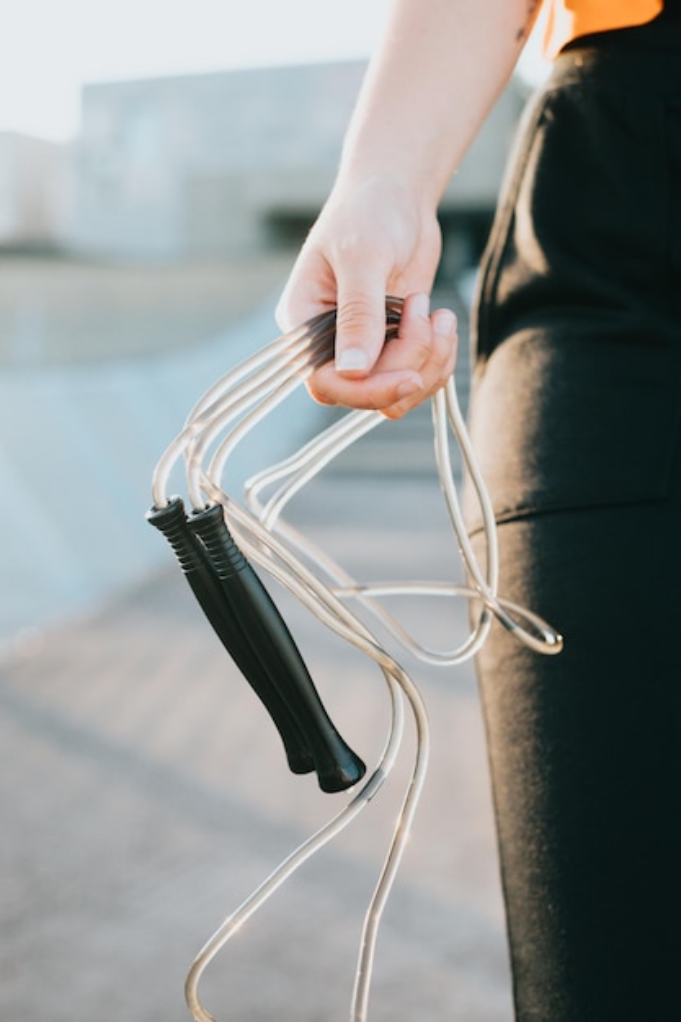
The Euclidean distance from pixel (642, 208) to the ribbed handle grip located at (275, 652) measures 36.5 centimetres.
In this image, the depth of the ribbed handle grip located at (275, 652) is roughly 90.9 centimetres.
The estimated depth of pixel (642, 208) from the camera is 106.3 centimetres.
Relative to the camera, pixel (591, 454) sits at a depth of 102.3 centimetres.
